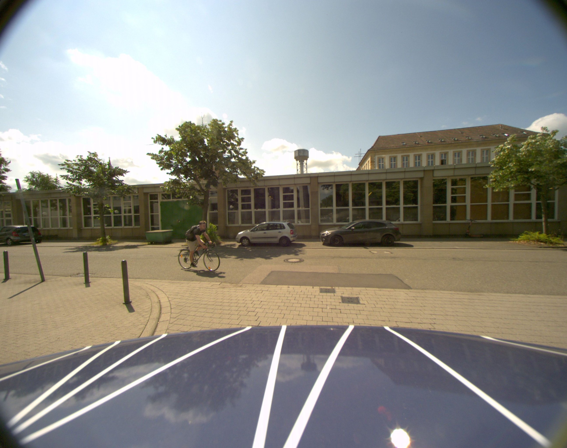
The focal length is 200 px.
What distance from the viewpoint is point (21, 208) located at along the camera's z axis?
5510 mm

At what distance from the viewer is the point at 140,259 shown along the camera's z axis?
9569 millimetres

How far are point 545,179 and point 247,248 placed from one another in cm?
1460

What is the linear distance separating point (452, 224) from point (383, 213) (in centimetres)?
517

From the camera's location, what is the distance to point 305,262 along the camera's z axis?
333 inches

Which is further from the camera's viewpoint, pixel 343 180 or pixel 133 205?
pixel 133 205

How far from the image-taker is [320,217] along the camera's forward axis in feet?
50.4

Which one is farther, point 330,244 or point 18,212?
point 330,244

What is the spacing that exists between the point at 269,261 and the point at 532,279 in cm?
817

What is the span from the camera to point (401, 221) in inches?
561

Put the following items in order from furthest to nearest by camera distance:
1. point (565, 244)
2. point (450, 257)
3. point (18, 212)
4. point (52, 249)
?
point (52, 249)
point (565, 244)
point (450, 257)
point (18, 212)

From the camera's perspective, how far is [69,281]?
20.9 ft

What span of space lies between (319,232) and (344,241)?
425 centimetres

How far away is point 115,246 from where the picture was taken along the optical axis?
14.6 m

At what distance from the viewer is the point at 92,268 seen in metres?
7.94

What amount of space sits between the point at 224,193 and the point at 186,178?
365 cm

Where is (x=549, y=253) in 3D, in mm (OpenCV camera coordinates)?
(12269, 1251, 9235)

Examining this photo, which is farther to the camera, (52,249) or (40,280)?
(52,249)

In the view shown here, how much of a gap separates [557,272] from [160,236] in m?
19.3

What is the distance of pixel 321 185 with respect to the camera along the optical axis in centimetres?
1469

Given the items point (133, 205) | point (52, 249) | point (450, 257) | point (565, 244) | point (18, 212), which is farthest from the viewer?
point (133, 205)

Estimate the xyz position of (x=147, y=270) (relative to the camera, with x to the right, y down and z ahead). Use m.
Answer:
(-5.09, 1.64, 7.38)

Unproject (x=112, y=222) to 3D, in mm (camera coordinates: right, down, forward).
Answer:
(-16451, -342, 19014)
